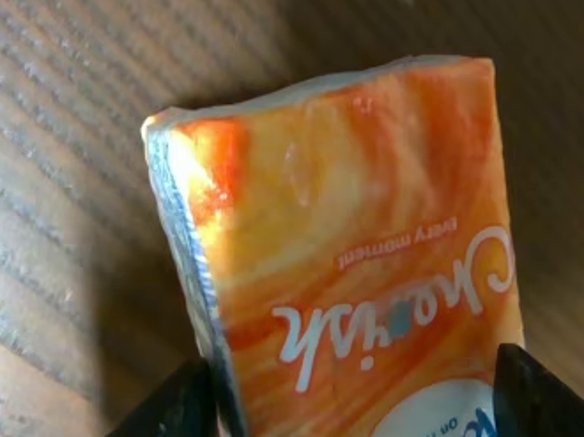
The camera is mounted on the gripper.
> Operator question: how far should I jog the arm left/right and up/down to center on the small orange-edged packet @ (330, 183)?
Left 0.1 cm; up 3.9 cm
